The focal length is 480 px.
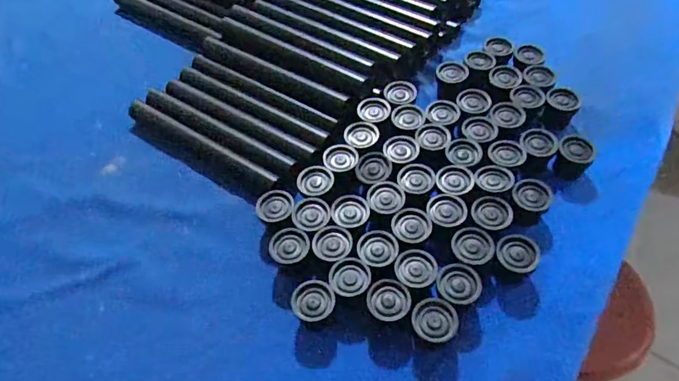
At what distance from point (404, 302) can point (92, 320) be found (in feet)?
0.907

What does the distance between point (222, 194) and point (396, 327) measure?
217 mm

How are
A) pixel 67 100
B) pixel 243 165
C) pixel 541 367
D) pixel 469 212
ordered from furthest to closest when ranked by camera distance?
pixel 67 100, pixel 243 165, pixel 469 212, pixel 541 367

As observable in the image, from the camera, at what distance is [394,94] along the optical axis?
0.524m

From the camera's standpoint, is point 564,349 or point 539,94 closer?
point 564,349

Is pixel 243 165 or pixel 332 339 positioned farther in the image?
pixel 243 165

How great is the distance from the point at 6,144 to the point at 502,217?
55.7 cm

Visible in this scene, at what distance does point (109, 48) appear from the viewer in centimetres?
67.5

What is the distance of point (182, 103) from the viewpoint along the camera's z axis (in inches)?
21.17

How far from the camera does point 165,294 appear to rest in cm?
43.6

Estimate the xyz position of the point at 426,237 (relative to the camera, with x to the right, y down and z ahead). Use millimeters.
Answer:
(77, 41, 419)

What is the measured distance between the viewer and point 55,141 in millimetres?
563

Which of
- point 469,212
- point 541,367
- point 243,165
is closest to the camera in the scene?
point 541,367

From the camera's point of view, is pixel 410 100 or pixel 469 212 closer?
pixel 469 212

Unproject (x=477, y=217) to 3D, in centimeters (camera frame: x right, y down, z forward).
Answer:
(12.3, 2.4, 42.5)

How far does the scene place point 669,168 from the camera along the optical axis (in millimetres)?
1382

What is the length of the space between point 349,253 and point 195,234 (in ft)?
0.526

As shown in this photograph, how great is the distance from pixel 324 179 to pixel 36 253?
29.4cm

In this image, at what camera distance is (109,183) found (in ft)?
1.697

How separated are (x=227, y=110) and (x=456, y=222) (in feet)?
0.925

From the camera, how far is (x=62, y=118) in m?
0.588

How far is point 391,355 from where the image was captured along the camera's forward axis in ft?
1.278

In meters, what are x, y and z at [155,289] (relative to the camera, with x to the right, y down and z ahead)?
(-0.170, 0.091, 0.441)
